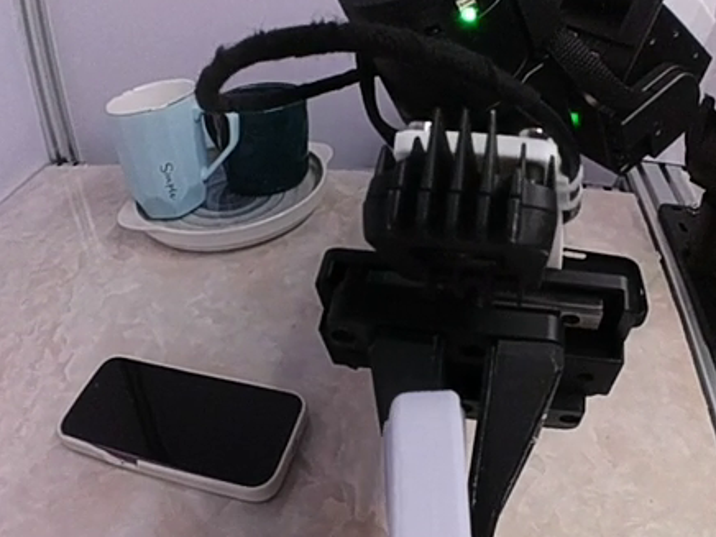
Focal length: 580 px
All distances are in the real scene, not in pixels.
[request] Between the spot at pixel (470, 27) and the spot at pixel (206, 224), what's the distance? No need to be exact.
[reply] 37 centimetres
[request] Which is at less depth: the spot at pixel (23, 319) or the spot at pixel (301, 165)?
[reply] the spot at pixel (23, 319)
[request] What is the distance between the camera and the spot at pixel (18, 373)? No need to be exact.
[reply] 38 centimetres
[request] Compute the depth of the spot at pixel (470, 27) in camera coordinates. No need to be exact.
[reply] 18 centimetres
